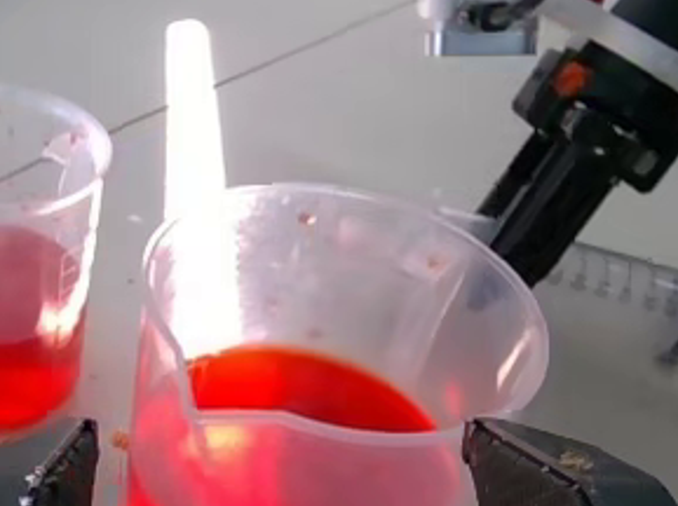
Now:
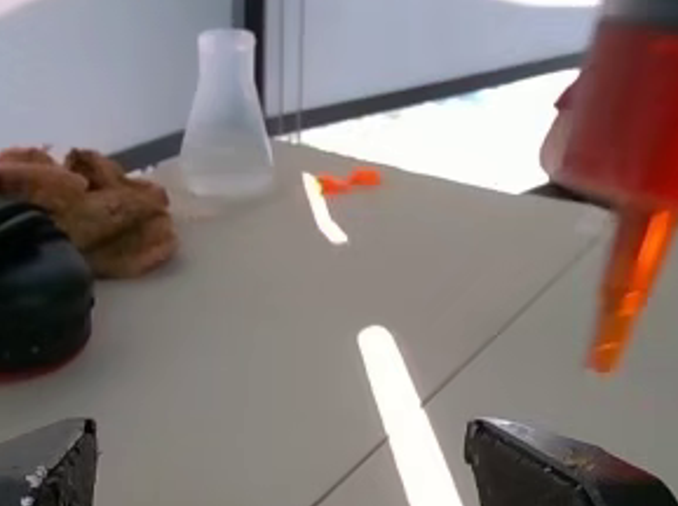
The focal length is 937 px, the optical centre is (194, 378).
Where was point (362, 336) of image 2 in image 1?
[174, 25]
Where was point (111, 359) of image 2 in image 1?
out of view
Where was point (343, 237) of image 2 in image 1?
out of view
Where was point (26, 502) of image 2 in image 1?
on the gripper
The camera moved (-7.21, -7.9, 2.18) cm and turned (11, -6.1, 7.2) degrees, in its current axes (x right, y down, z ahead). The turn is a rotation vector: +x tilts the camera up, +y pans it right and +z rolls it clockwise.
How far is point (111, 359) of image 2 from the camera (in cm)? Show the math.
In image 1: out of view, so can't triangulate
Estimated depth ≈ 56.1 cm
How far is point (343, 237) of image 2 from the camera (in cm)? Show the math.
In image 1: out of view, so can't triangulate
Estimated depth ≈ 71.6 cm
